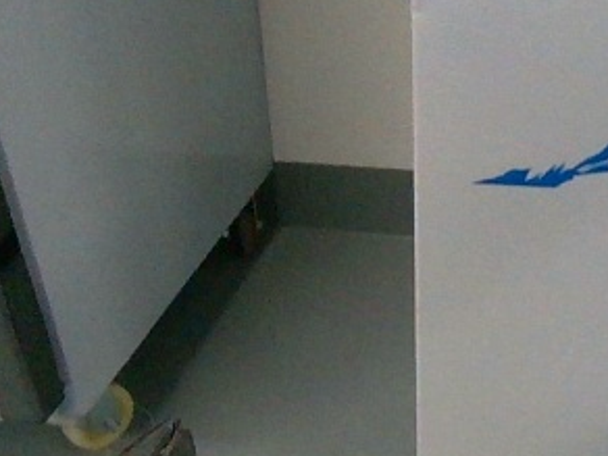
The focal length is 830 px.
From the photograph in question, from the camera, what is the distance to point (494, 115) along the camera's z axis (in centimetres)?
39.8

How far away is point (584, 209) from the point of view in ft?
1.338

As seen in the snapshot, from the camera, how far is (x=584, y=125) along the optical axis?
1.261 ft

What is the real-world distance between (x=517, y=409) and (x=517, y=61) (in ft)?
0.691

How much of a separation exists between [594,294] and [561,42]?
0.140 m

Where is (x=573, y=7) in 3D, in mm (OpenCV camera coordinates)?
(120, -99, 363)

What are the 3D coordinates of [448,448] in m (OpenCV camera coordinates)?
(0.090, 0.139, 0.509)

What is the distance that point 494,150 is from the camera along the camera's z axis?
1.334 feet

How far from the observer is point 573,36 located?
0.368 m

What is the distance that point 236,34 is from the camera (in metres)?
1.016

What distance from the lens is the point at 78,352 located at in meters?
0.720

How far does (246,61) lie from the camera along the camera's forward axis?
1.070m

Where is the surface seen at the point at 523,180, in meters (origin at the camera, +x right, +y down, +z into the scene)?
(0.111, -0.024, 0.412)

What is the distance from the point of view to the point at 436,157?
417 mm
